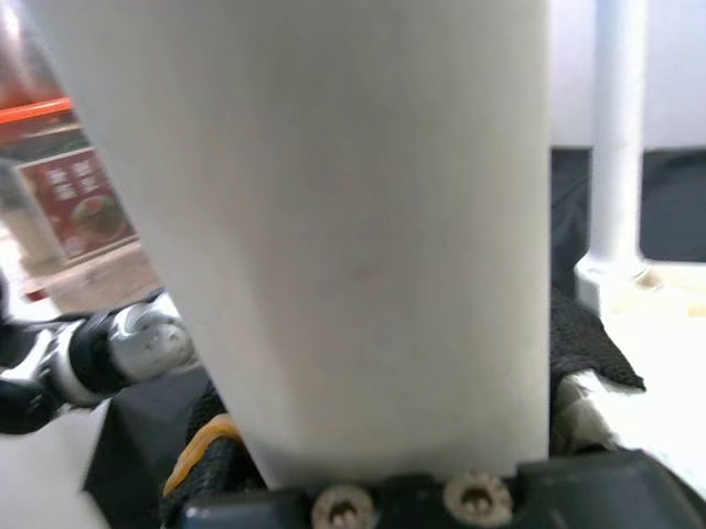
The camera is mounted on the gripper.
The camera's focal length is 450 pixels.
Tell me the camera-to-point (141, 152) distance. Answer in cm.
4.7

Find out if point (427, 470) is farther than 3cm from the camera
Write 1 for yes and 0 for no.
1

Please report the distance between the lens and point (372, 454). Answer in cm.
6.2

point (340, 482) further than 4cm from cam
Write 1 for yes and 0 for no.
1

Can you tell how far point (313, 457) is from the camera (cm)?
6.4

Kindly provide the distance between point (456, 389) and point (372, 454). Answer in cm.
1.5

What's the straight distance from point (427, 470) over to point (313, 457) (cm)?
1.6

